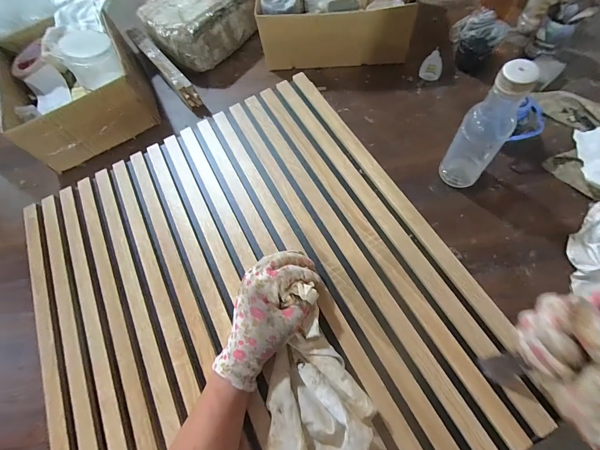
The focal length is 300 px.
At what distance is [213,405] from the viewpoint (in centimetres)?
29.0

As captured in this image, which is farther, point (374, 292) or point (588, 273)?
point (588, 273)

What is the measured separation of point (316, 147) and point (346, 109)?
204 mm

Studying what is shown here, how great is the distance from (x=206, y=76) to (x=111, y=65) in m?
0.197

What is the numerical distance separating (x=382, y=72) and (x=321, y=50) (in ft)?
0.452

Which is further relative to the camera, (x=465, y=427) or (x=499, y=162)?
(x=499, y=162)

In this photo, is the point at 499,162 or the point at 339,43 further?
the point at 339,43

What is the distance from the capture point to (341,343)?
0.344 metres

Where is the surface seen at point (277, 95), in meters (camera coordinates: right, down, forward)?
(-0.039, -0.221, 0.509)

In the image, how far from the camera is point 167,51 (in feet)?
2.170

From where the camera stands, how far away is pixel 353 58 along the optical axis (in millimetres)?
634

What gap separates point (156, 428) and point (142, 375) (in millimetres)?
60

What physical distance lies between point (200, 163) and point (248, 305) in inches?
10.32

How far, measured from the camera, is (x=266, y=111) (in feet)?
1.640

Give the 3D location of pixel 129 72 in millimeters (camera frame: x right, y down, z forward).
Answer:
(-321, -288, 560)

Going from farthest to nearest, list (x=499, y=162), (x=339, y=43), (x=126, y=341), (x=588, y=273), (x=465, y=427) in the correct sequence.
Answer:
1. (x=339, y=43)
2. (x=499, y=162)
3. (x=588, y=273)
4. (x=126, y=341)
5. (x=465, y=427)

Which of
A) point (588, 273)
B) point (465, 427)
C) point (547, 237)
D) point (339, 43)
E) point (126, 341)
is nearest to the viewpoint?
point (465, 427)

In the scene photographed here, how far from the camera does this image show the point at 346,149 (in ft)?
1.468

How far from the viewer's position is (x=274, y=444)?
30.3cm

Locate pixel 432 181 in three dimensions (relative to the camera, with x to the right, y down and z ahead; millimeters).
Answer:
(235, -78, 527)

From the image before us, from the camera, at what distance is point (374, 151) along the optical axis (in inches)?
22.22

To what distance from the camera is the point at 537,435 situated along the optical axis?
290 millimetres

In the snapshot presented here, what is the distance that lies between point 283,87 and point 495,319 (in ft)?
1.520
